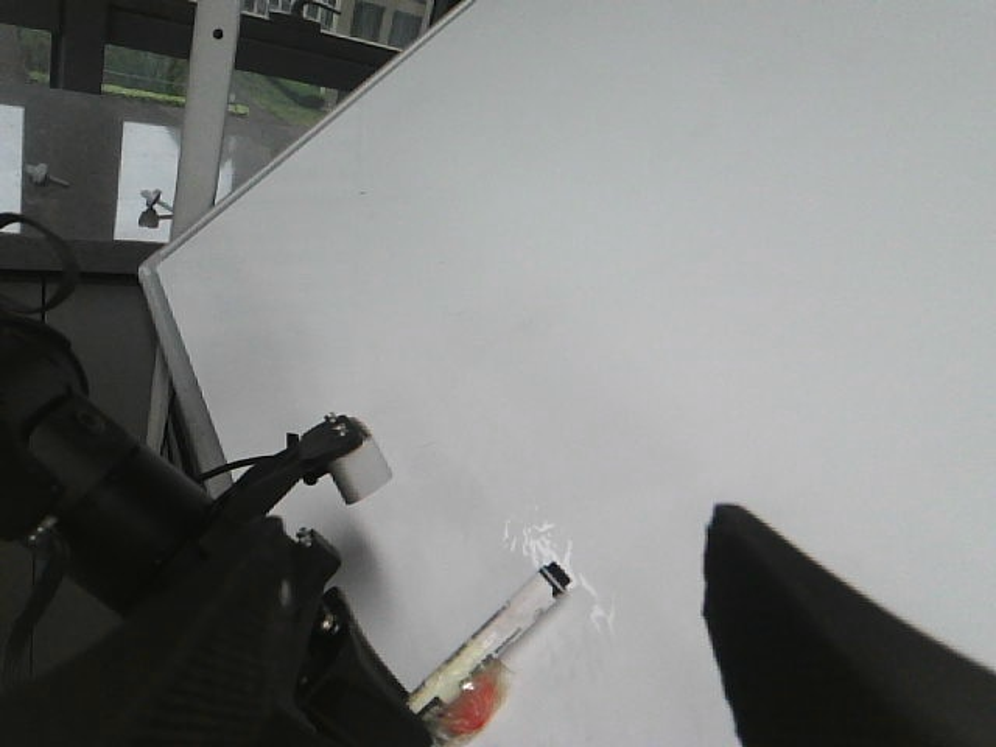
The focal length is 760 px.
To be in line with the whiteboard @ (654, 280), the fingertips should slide 9.6 centimetres right.
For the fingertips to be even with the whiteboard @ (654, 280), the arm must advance 35.2 centimetres.
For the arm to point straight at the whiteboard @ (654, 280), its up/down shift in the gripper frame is 4.9 centimetres down.
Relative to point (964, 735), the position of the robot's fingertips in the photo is higher.
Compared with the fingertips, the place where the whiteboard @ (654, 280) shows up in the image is higher.
